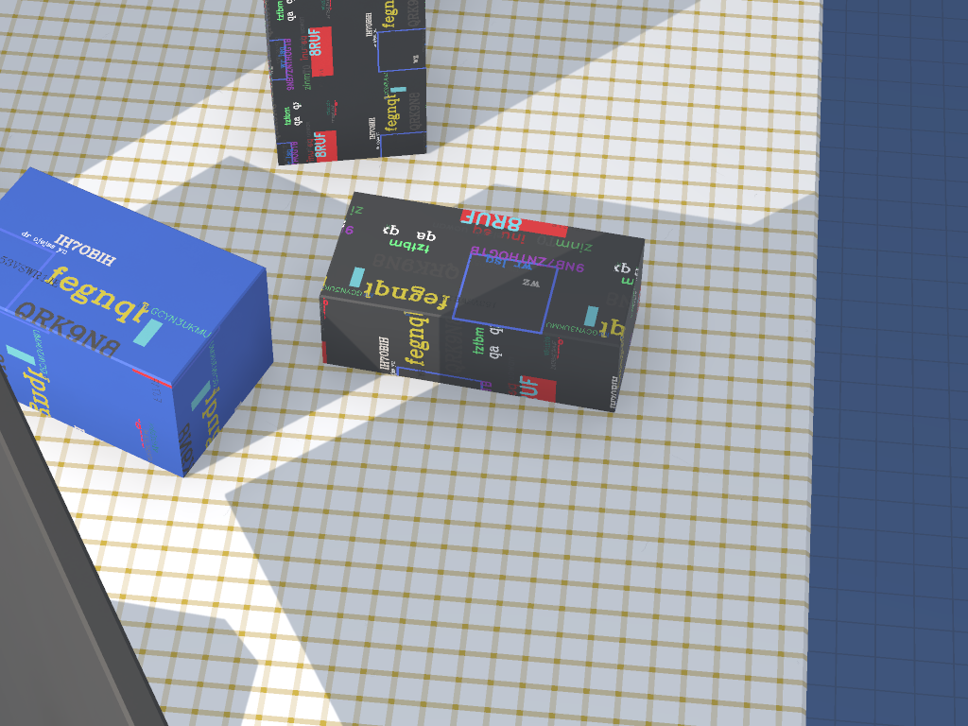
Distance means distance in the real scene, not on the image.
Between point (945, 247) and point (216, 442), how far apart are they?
110.5cm

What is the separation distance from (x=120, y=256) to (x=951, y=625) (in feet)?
3.097

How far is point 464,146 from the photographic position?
1284 mm

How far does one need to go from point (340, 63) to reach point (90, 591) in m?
0.643

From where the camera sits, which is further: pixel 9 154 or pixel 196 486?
pixel 9 154

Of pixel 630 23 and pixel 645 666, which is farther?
pixel 630 23

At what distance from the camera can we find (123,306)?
1130mm

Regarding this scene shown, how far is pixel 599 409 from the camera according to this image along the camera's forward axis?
1.180 meters

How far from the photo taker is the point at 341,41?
1215 millimetres

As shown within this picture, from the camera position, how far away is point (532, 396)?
1.183m

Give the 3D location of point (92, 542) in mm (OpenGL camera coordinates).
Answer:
(-168, -77, -1133)

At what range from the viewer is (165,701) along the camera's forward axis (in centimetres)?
108.3

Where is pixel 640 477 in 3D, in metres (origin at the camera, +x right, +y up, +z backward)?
(0.068, -0.050, -1.158)

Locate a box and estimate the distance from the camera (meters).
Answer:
[126, 322], 1.125 meters

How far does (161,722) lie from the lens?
59.0 centimetres

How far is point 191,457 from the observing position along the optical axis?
45.38 inches

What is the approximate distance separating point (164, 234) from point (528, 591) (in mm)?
223

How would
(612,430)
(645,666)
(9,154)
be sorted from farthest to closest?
(9,154), (612,430), (645,666)
